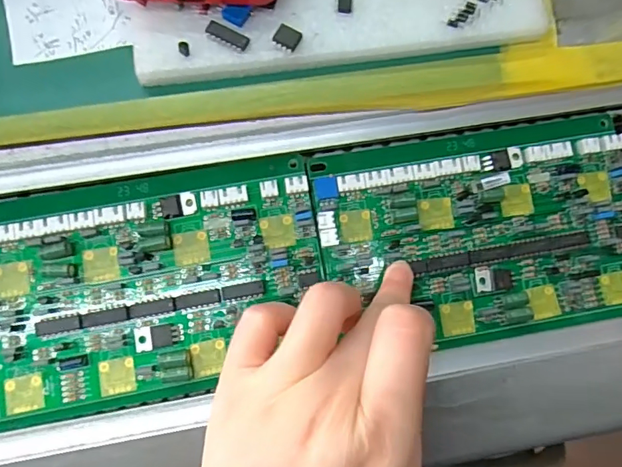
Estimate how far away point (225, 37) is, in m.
0.207
